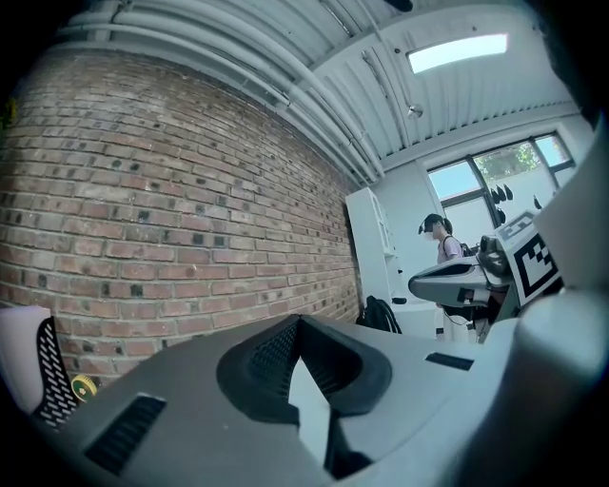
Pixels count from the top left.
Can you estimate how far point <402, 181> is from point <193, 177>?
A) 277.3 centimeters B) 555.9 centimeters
A

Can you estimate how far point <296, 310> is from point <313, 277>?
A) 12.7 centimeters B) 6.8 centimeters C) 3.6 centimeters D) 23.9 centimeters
D

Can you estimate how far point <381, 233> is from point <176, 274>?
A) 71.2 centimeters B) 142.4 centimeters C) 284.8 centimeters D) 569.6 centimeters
B

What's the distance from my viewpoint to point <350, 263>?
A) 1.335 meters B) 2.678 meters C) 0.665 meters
A

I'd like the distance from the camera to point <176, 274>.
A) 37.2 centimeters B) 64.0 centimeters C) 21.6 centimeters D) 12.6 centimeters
A

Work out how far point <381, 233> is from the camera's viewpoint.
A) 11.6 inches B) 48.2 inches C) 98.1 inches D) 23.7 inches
B

